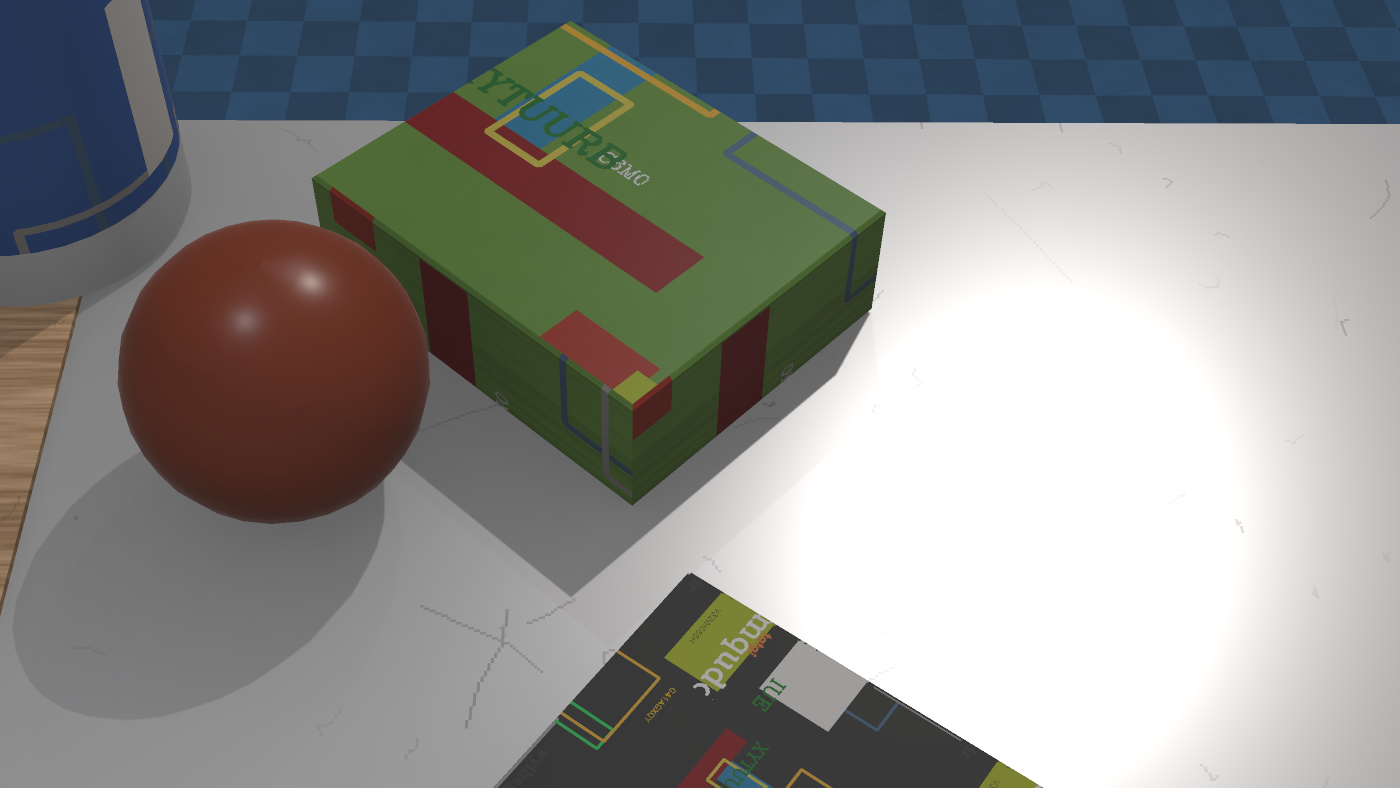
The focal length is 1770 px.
43 cm — is point (811, 683) closer than that to the camera?
A) No
B) Yes
=> B)
What's the camera depth reading for point (888, 775)?
A) 21.4 cm
B) 30.0 cm
=> B)
Tell me how far into the scene point (645, 362) sits, measured from the camera.
A) 21.5 cm
B) 33.4 cm
=> B)
How much extra distance from the camera does point (261, 204) have compared with point (669, 766)?
A) 10.4 cm
B) 22.2 cm
C) 2.3 cm
D) 4.8 cm
=> A)
Estimate the camera's range to the box at (607, 252).
A) 18.7 cm
B) 66.7 cm
C) 35.3 cm
=> C)
What is the depth value of the ball at (273, 371)?
A) 68.6 cm
B) 45.6 cm
C) 20.2 cm
D) 30.4 cm
=> D)
what depth is point (335, 55) at
A) 73.4 cm
B) 164.3 cm
C) 245.9 cm
D) 109.8 cm
=> B)
